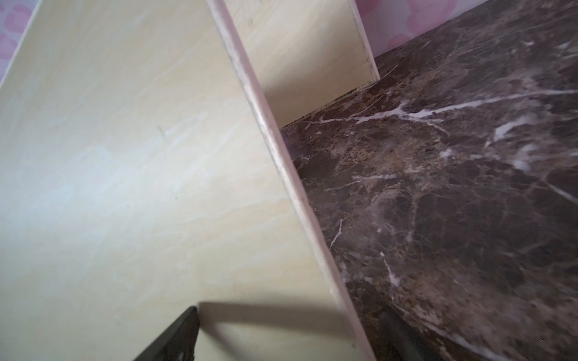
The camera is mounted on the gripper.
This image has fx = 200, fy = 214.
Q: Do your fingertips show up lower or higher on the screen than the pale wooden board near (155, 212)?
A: lower
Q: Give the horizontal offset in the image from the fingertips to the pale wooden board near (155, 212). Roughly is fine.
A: left by 2 in
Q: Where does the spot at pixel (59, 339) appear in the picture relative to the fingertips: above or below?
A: below
